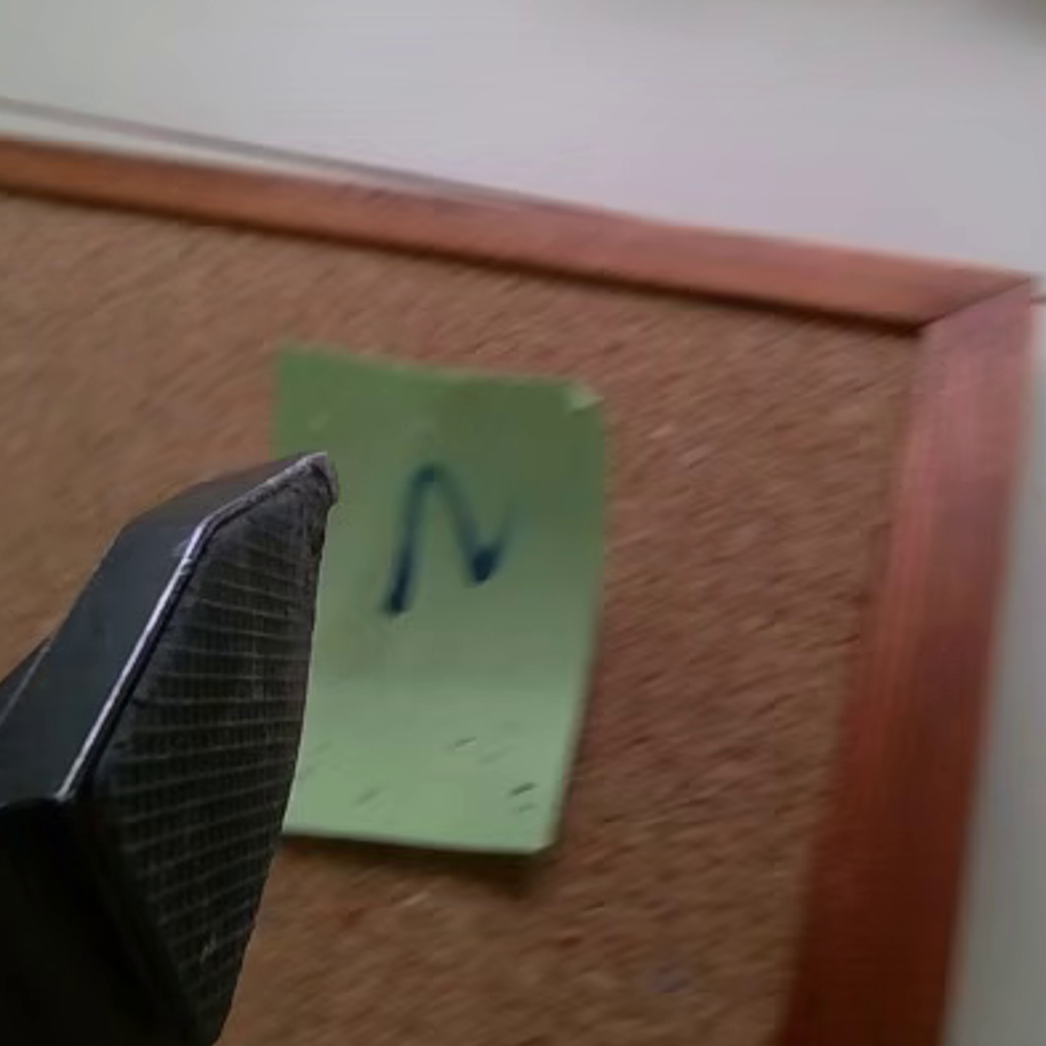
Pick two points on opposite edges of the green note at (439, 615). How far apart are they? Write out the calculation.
Physical span ≈ 7.0 cm
Edge pixels: (439, 371), (439, 845)
Span in pixels = 845 - 371 = 474 px
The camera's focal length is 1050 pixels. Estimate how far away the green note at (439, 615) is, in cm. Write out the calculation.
Depth = focal length · physical span / span in pixels = 1050 · 7.0 / 474 = 15.5 cm
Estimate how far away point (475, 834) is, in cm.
13.4
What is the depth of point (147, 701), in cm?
6.4
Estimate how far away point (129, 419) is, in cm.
19.3
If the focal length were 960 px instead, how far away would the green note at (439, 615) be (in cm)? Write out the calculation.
Depth = focal length · physical span / span in pixels = 960 · 7.0 / 474 = 14.2 cm
